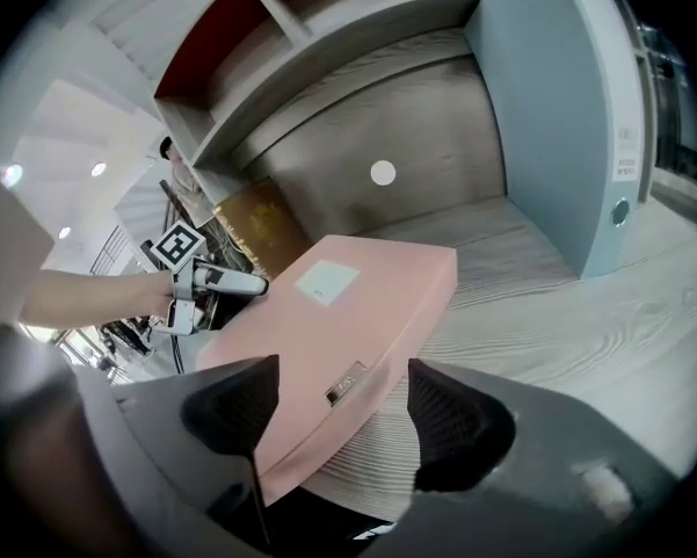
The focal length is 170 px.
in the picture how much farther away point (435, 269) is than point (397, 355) 26 millimeters
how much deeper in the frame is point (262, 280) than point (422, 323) 65 millimeters
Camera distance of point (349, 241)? 265 millimeters
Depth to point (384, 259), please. 201 millimeters
